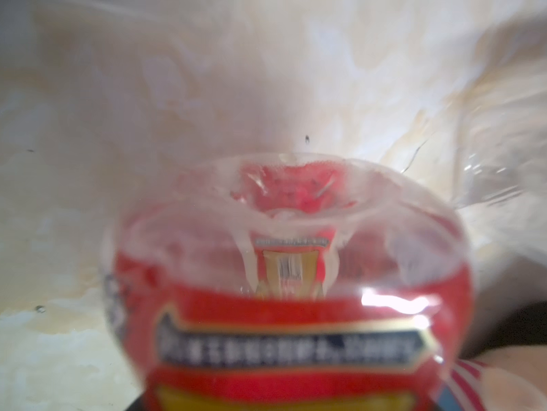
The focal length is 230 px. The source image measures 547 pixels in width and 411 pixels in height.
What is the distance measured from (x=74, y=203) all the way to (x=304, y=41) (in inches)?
4.28

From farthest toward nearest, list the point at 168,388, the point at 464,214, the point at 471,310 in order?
the point at 471,310
the point at 464,214
the point at 168,388

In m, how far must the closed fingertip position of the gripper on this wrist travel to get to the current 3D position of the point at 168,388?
0.057

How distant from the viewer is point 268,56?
0.086 metres

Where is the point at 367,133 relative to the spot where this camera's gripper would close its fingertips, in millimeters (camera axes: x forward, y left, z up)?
(6, -41, 78)

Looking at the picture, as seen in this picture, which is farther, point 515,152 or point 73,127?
point 515,152

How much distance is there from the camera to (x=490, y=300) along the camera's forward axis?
0.509 ft

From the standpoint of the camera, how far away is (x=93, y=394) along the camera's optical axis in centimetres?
12.9

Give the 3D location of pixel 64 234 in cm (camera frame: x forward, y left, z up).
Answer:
(9.8, 8.6, -1.1)

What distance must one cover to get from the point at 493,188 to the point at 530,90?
48 millimetres

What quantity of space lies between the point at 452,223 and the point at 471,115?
0.178ft

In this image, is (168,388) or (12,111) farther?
(168,388)

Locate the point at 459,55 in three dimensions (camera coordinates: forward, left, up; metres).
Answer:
(0.096, -0.083, 0.062)

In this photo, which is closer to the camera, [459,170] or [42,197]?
[42,197]

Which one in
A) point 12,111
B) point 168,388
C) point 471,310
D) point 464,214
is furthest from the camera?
point 471,310

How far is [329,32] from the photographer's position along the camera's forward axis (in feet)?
0.283

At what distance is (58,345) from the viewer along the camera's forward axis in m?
0.115

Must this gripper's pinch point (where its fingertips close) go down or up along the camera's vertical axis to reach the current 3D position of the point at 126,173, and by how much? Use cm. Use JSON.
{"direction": "up", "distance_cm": 5.9}

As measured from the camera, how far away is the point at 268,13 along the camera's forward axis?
8.2 centimetres

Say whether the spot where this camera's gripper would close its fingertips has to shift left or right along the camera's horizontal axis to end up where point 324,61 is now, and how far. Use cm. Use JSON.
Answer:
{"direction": "right", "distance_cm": 1.8}

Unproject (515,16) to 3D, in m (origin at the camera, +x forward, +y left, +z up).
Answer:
(0.094, -0.107, 0.078)

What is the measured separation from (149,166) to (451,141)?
0.459 ft

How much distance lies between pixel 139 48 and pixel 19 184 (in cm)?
6.6

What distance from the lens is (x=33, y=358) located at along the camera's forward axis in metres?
0.116

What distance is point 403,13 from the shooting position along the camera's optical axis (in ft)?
0.288

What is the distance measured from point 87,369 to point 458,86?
221 millimetres

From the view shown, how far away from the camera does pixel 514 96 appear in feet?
0.349
